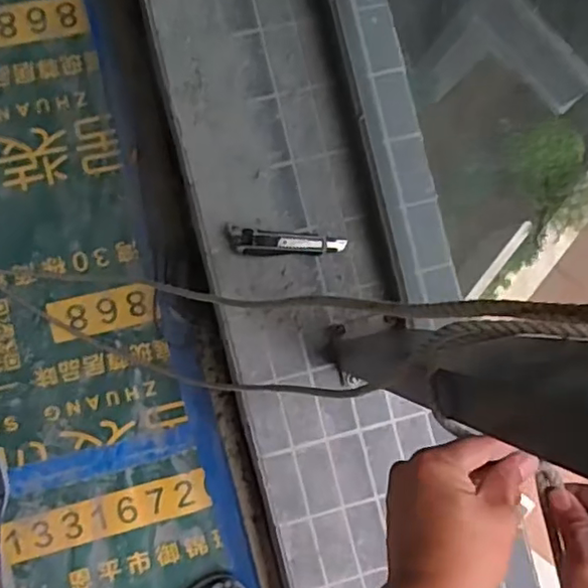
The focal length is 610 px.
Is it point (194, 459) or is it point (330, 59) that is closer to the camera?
point (330, 59)

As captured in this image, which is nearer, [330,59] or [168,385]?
[330,59]

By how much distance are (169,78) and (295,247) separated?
295mm

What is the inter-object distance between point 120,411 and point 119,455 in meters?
0.071

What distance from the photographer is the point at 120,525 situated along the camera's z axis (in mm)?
971

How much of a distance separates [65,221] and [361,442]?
574 millimetres

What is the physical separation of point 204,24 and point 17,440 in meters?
0.688

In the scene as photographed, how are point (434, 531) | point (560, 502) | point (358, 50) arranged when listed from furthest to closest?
point (358, 50)
point (560, 502)
point (434, 531)

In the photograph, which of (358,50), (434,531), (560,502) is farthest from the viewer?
(358,50)

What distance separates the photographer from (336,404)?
2.881 feet

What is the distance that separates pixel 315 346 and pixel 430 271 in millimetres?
196

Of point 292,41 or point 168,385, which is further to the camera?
point 168,385

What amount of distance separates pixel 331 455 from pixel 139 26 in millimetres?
736

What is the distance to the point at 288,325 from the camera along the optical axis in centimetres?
86.4

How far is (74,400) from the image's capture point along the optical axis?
96.9cm

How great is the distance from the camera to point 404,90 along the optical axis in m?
0.875

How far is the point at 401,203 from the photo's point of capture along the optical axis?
0.876 m

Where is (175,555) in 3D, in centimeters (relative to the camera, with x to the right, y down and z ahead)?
(-19.0, 42.0, 98.3)

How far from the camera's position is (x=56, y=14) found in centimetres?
97.3

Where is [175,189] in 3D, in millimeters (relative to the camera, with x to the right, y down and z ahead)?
(-194, -171, 1006)

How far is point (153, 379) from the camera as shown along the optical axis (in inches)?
38.92

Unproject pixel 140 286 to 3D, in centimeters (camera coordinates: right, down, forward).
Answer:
(-24.7, -1.2, 98.4)

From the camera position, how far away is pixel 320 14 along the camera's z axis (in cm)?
87.7
